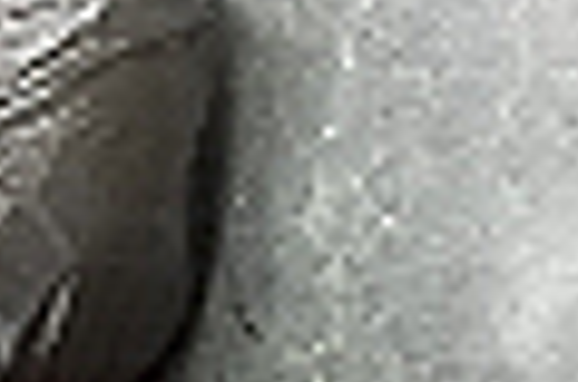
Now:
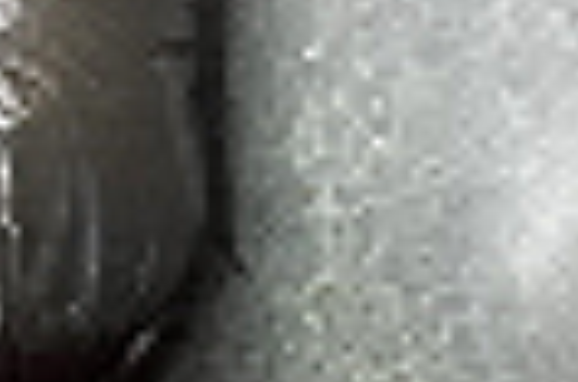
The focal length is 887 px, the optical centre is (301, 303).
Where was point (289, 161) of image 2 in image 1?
[299, 233]
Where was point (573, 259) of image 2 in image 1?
[562, 336]
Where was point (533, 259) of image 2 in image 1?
[526, 334]
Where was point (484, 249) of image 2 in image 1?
[482, 323]
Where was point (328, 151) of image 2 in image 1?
[338, 226]
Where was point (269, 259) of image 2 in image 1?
[279, 323]
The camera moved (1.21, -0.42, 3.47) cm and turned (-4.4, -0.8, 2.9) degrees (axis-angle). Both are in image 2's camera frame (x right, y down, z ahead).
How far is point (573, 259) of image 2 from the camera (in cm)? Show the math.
Match in image 1: (562, 336)
Lens distortion: small
Without the rotation = (562, 336) rotated by (4.4, 0.8, -2.9) degrees = (575, 254)
Parallax in y = 254 - 259 = -5 px, too small to triangulate
Depth: about 40.0 cm
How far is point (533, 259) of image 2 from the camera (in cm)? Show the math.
Match in image 1: (526, 334)
Lens distortion: small
Without the rotation = (526, 334) rotated by (4.4, 0.8, -2.9) degrees = (539, 254)
Parallax in x = 539 - 533 = 6 px, too small to triangulate
Depth: about 41.1 cm
